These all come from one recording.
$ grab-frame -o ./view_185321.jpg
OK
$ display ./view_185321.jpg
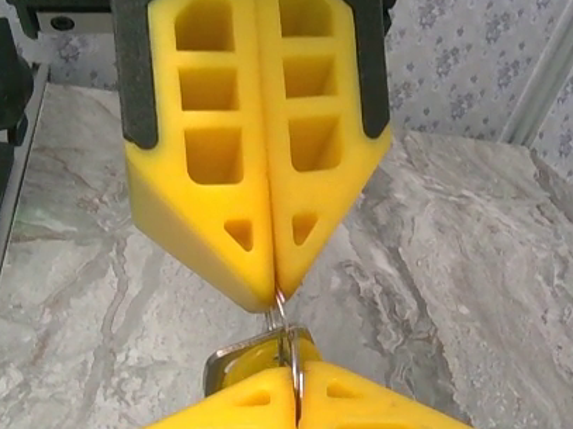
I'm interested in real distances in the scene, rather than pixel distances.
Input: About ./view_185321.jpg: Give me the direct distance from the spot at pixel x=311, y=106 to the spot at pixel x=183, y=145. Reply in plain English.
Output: The Euclidean distance from the spot at pixel x=311, y=106 to the spot at pixel x=183, y=145 measures 0.025 m.
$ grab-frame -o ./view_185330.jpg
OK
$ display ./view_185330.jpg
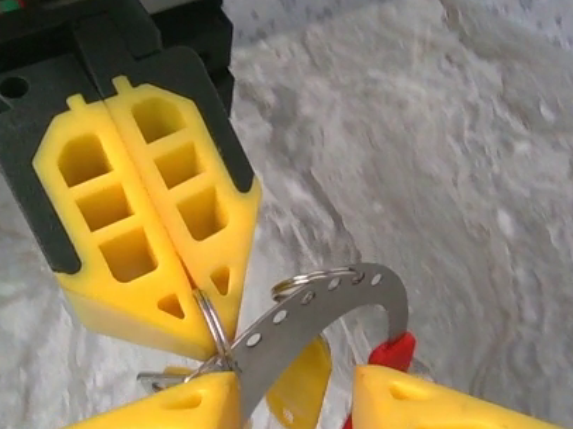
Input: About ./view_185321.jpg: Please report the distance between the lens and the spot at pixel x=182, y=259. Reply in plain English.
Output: The spot at pixel x=182, y=259 sits 0.111 m from the camera.
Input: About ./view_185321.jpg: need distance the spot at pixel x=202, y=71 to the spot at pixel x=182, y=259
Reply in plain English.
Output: distance from the spot at pixel x=202, y=71 to the spot at pixel x=182, y=259 is roughly 0.038 m
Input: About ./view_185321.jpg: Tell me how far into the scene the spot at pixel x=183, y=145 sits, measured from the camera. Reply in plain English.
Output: The spot at pixel x=183, y=145 appears at a camera distance of 0.096 m.
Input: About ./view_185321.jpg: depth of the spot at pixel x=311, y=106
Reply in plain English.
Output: The range from the camera to the spot at pixel x=311, y=106 is 0.103 m.
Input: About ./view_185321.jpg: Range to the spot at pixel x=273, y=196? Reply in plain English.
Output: The z-distance from the camera to the spot at pixel x=273, y=196 is 0.101 m.
